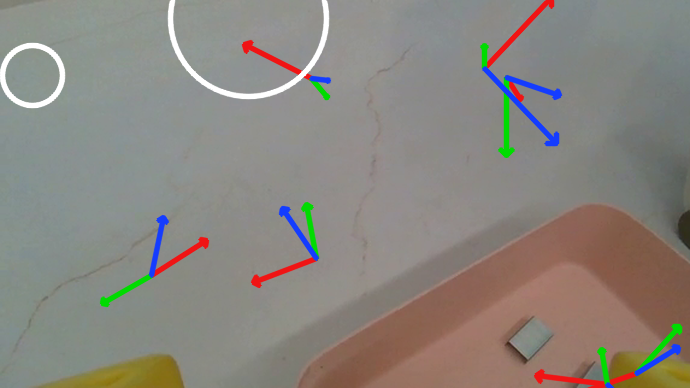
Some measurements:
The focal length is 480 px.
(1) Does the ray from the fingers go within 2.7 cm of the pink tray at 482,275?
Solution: No.
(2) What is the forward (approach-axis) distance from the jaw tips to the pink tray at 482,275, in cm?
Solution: The gripper's remaining advance to be level with the pink tray at 482,275 is 10.8 cm.
